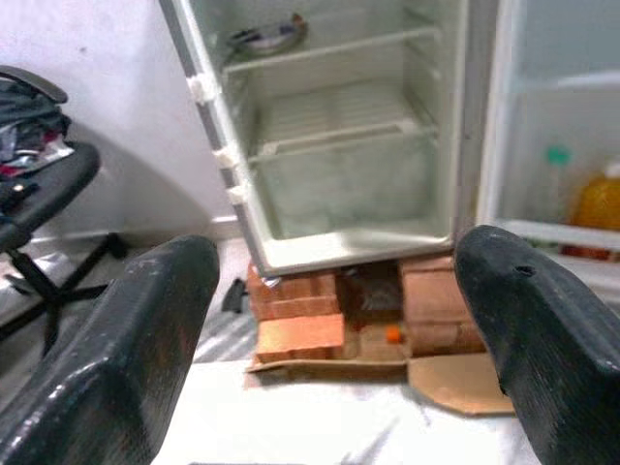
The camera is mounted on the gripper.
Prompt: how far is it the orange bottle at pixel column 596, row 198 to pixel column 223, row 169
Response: The distance is about 590 millimetres.

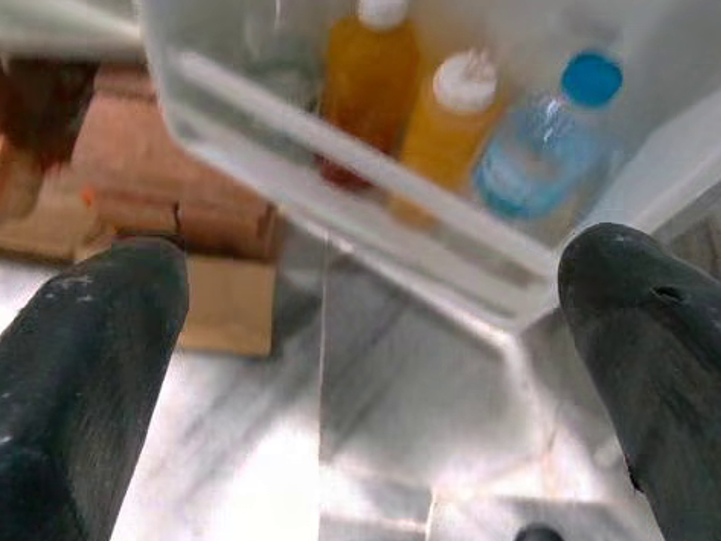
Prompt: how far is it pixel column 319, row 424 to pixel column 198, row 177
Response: The distance is about 317 millimetres.

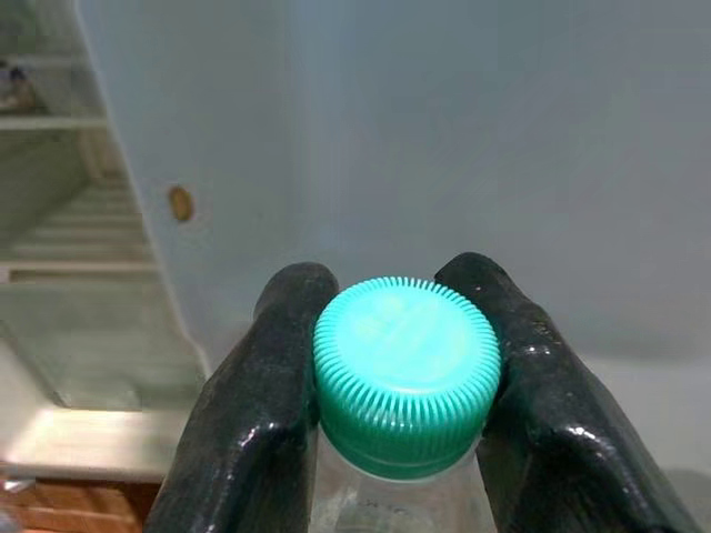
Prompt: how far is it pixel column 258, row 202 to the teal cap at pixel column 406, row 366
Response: The distance is about 147 millimetres.

